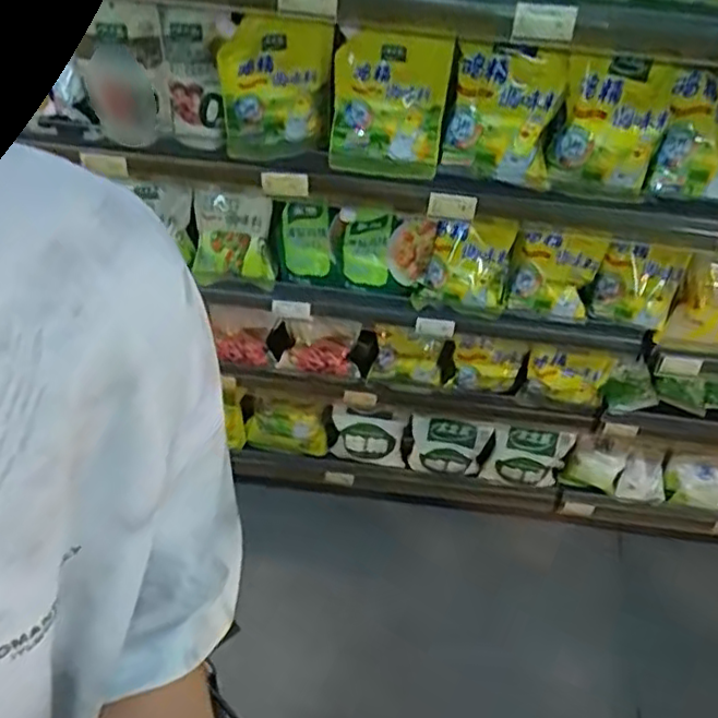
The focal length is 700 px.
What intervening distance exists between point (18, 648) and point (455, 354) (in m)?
1.113

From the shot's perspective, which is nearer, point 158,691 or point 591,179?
point 158,691

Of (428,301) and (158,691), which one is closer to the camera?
(158,691)

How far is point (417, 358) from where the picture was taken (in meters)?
1.347

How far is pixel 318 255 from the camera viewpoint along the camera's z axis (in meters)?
1.143

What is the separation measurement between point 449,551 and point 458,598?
0.398 feet

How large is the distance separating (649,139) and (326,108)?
1.373ft

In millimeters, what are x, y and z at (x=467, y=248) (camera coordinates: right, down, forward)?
(175, -178, 1129)

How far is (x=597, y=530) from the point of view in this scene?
162.4 centimetres

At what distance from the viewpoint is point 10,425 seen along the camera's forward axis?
0.716ft

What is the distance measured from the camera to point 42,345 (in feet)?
0.704

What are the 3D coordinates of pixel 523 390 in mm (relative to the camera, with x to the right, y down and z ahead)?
(314, 60, 1341)

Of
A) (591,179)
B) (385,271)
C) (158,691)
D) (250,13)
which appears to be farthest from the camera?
(385,271)

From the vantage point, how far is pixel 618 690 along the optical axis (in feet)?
4.859

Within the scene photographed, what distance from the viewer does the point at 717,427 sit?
1391mm

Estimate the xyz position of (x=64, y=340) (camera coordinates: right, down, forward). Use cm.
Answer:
(-9.2, -0.6, 21.9)

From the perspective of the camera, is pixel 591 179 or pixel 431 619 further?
pixel 431 619

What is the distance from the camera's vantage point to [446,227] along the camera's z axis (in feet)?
3.609

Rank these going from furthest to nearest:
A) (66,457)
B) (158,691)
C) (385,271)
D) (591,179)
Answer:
1. (385,271)
2. (591,179)
3. (158,691)
4. (66,457)

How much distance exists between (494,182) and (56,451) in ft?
2.695

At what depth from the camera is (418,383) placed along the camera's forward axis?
1378 millimetres

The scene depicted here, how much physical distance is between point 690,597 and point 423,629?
23.83 inches

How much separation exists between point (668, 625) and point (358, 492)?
0.752 metres
